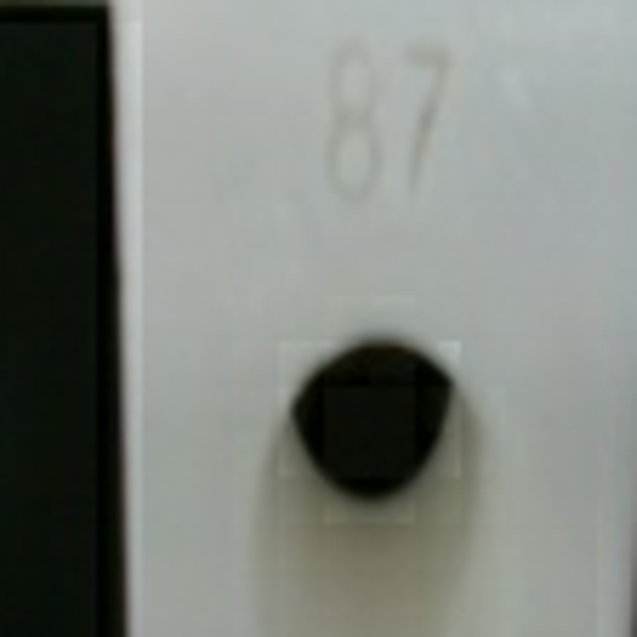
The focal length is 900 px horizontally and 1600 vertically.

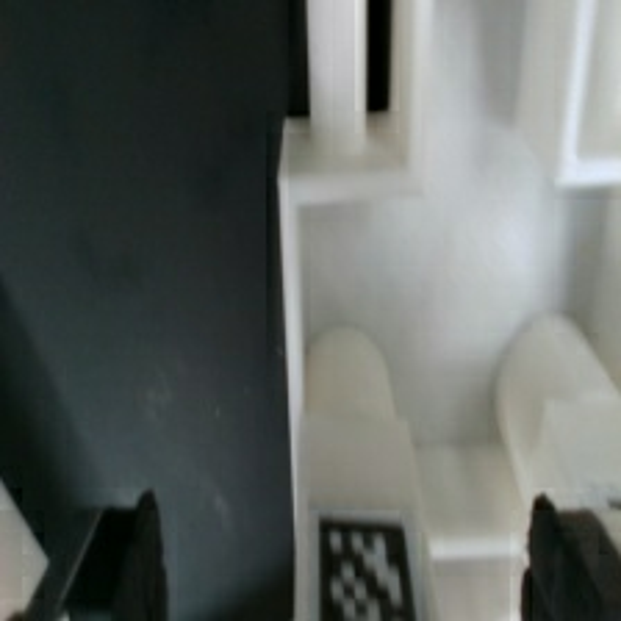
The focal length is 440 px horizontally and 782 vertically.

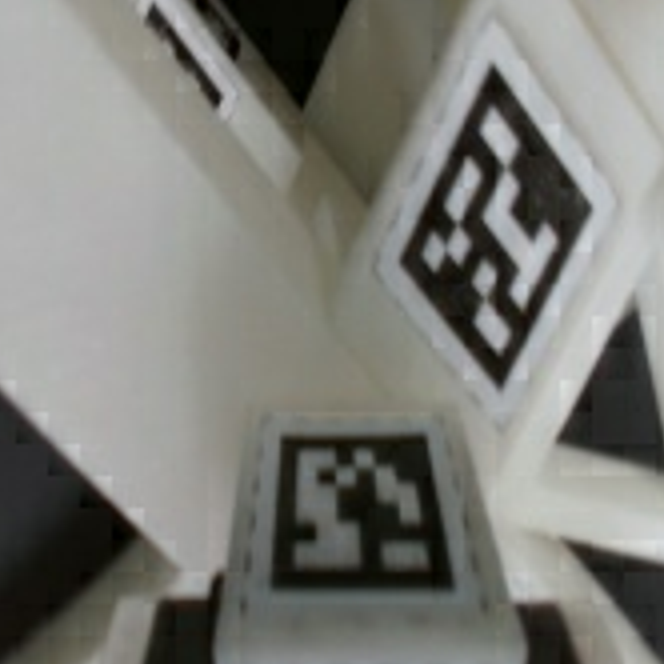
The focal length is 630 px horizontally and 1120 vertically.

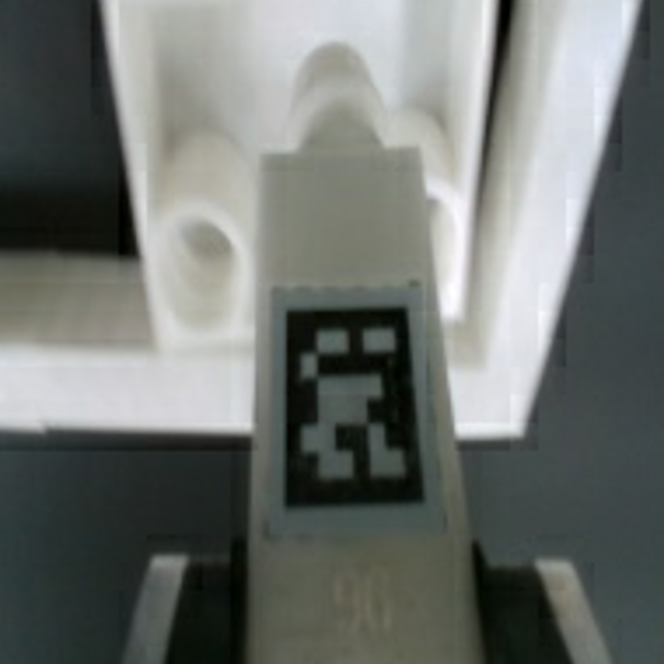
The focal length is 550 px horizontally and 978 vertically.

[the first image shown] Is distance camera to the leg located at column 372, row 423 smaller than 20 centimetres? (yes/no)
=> Yes
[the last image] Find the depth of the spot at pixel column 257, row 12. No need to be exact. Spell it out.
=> Seventeen centimetres
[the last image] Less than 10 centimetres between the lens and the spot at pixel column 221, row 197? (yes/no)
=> No
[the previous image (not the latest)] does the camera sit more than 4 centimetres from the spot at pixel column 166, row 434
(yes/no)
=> Yes
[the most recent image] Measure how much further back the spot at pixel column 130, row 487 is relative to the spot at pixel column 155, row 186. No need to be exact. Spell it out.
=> Six centimetres
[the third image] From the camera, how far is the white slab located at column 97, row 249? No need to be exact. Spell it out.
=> Nine centimetres
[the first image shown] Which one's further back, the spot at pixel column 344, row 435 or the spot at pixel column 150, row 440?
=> The spot at pixel column 344, row 435
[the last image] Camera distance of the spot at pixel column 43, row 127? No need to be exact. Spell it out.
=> Eighteen centimetres
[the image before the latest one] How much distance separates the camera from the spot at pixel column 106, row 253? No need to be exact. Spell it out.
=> Nine centimetres
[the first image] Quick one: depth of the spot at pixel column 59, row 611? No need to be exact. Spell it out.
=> Nine centimetres
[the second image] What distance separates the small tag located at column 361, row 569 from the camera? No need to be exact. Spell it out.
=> Ten centimetres
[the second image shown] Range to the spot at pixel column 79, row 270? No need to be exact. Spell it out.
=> Fourteen centimetres
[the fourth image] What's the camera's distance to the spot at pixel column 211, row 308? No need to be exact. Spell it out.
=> Nineteen centimetres
